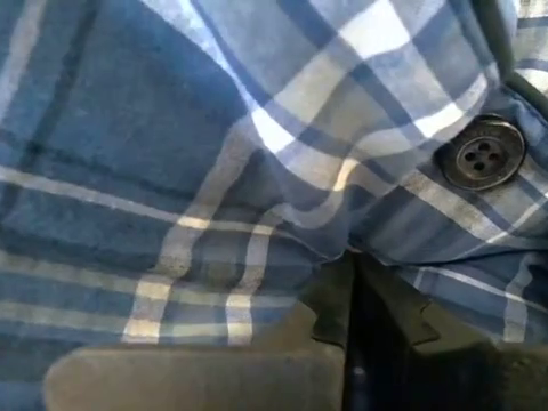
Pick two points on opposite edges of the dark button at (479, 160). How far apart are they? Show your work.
Actual size: about 2.2 cm
Edges: (452, 183), (517, 128)
Size in the image = sqrt((517 - 452)^2 + (183 - 128)^2) = 85 px
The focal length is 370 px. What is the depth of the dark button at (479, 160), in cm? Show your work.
Distance from the camera = focal length * actual size / size in the image = 370 * 2.2 / 85 = 9.6 cm
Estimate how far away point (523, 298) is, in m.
0.119
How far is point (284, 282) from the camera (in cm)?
9.9
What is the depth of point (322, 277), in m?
0.085
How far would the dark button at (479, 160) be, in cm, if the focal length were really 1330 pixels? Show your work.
Distance from the camera = focal length * actual size / size in the image = 1330 * 2.2 / 85 = 34.4 cm
